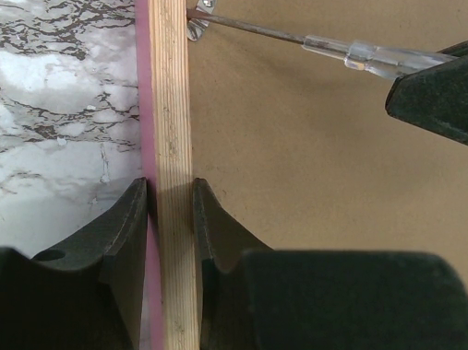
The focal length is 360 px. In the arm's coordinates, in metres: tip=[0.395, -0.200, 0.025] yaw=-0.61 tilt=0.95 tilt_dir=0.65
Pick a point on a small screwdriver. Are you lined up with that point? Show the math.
Small screwdriver: at (386, 63)
Spot straight below the gripper: (171, 187)
Error right in the picture ~ 0.054 m
Error up in the picture ~ 0.044 m
Picture right, in the arm's axes = (cos(yaw), sin(yaw)) = (cos(-0.61), sin(-0.61)) = (0.820, -0.573)
Picture up, in the arm's axes = (-sin(yaw), cos(yaw)) = (0.573, 0.820)
Move = error right * picture right + error up * picture up = 0.054 * (0.820, -0.573) + 0.044 * (0.573, 0.820) = (0.069, 0.005) m
Goal = tip + move = (0.395, -0.200) + (0.069, 0.005) = (0.464, -0.195) m
Length of the move = sqrt(0.069**2 + 0.005**2) = 0.069 m
Lined up (within 0.02 m)? 0.069 >= 0.02, so no
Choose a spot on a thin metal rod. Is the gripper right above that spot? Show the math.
Thin metal rod: at (194, 13)
Spot straight below the gripper: (171, 187)
Error right in the picture ~ 0.009 m
Error up in the picture ~ 0.072 m
Picture right, in the arm's axes = (cos(yaw), sin(yaw)) = (cos(-0.61), sin(-0.61)) = (0.820, -0.573)
Picture up, in the arm's axes = (-sin(yaw), cos(yaw)) = (0.573, 0.820)
Move = error right * picture right + error up * picture up = 0.009 * (0.820, -0.573) + 0.072 * (0.573, 0.820) = (0.049, 0.054) m
Goal = tip + move = (0.395, -0.200) + (0.049, 0.054) = (0.444, -0.146) m
Length of the move = sqrt(0.049**2 + 0.054**2) = 0.073 m
Lined up (within 0.02 m)? 0.073 >= 0.02, so no
